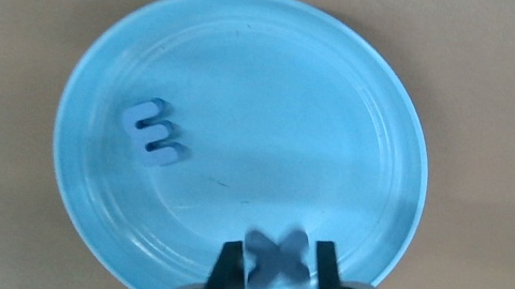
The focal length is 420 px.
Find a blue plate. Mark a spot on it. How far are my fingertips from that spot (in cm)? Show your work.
Where the fingertips would meet: at (278, 266), depth ≈ 16.4 cm
Blue plate: at (285, 134), depth ≈ 22.9 cm
Forward = object depth − fingertip depth = 22.9 − 16.4 = 6.5 cm
Right of the fingertips ≈ 0.0 cm
Down from the fingertips ≈ -4.9 cm
Straight-line distance = √(forward² + right² + down²) = √(6.5² + 0.0² + (-4.9)²) = 8.1 cm
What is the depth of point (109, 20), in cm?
21.9
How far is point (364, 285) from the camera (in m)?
0.155
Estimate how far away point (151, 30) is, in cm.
20.5
